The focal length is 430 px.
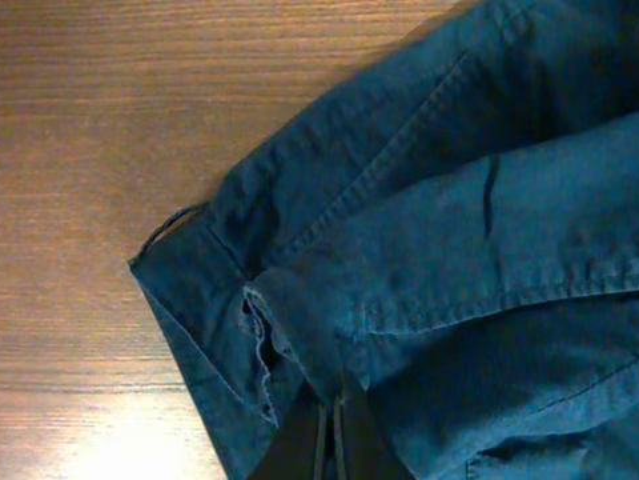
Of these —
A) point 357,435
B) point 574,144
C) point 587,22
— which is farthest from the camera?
point 587,22

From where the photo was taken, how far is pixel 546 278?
0.642 feet

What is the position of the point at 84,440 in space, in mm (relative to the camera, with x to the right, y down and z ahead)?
(-142, 122, 265)

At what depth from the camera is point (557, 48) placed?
224 millimetres

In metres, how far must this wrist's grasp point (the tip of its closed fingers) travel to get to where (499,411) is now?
0.138

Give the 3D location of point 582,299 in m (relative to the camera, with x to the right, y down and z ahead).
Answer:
(0.126, 0.028, 0.201)

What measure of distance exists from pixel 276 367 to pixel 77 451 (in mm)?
138

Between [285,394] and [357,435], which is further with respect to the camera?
[285,394]

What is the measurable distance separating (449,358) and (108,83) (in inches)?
9.51

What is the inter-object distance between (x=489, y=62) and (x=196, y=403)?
25.2 centimetres

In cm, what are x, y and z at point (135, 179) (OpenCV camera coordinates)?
(-10.6, -3.5, 25.3)

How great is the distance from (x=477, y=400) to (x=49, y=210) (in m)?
0.259

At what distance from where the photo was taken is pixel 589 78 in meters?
0.223

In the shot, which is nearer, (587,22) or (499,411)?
(499,411)

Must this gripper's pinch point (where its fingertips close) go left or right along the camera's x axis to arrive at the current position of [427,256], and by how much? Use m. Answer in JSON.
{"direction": "right", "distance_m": 0.048}

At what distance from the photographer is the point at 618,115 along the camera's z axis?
0.222m

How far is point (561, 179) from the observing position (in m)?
0.193

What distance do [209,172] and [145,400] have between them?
0.460 feet

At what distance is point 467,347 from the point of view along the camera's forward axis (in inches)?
8.31

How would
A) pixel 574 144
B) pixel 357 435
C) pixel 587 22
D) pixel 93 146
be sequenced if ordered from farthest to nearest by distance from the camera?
pixel 93 146
pixel 587 22
pixel 574 144
pixel 357 435

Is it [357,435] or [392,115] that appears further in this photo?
[392,115]

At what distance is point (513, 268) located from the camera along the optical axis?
0.648 ft

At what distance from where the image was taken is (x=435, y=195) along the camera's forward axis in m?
0.201

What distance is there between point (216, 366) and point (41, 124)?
0.174 metres

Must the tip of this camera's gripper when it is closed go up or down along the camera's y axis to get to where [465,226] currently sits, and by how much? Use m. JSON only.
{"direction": "up", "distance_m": 0.040}

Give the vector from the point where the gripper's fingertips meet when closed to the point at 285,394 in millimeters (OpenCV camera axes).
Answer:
(-21, 52, 146)

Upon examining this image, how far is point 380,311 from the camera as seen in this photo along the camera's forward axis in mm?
202
